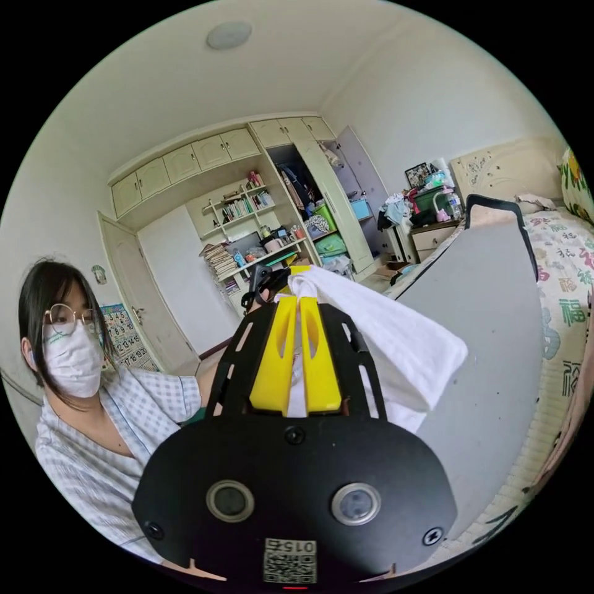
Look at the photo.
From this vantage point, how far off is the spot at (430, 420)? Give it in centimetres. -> 16.6 cm
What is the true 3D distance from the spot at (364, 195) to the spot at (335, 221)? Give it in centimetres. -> 86.2 cm
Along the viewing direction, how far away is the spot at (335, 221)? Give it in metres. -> 2.319 m
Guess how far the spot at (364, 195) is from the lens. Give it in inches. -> 97.9 in
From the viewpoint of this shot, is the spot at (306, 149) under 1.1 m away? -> nope
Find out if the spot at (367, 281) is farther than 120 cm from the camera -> yep
